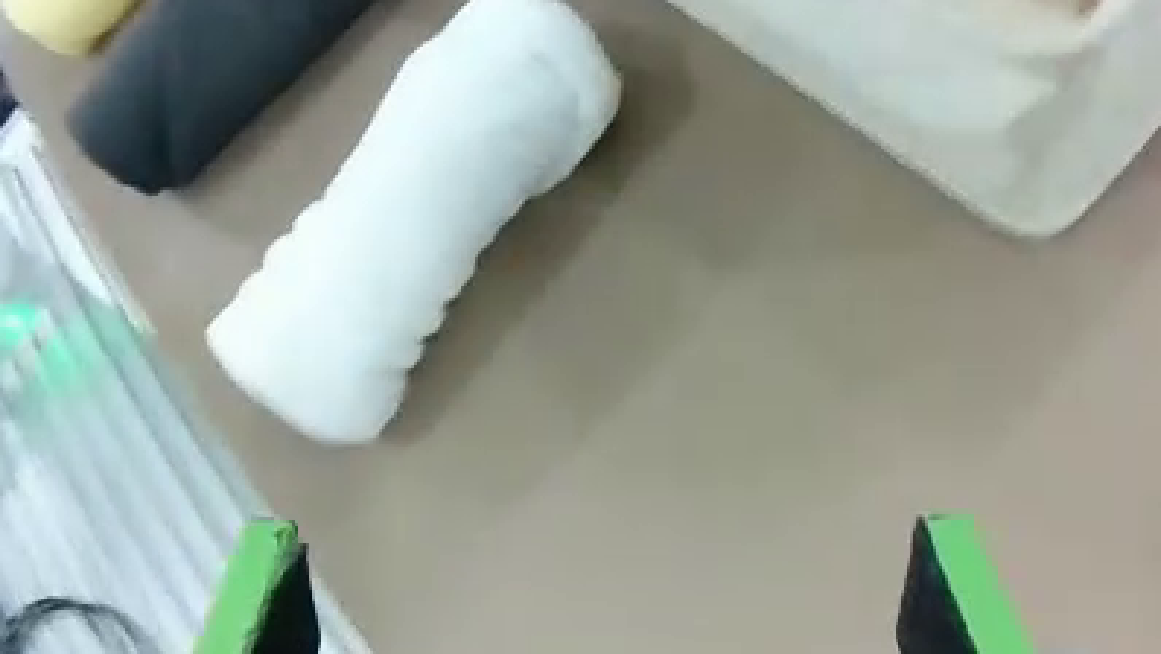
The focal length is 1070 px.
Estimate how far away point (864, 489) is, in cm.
39.3
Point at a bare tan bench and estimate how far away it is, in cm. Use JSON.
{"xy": [1004, 410], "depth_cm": 38.2}
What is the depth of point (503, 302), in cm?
47.5
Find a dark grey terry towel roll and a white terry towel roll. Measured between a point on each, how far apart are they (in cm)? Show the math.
Dark grey terry towel roll: at (237, 13), depth: about 51.4 cm
White terry towel roll: at (424, 208), depth: about 42.2 cm
Difference across the image: about 16.3 cm
Depth difference = 51.4 - 42.2 = 9.2 cm
Straight-line distance = sqrt(difference across the image^2 + depth difference^2) = sqrt(16.3^2 + 9.2^2) = 18.7 cm
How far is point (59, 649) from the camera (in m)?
0.704
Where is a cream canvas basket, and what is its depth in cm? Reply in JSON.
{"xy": [946, 89], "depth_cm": 32.4}
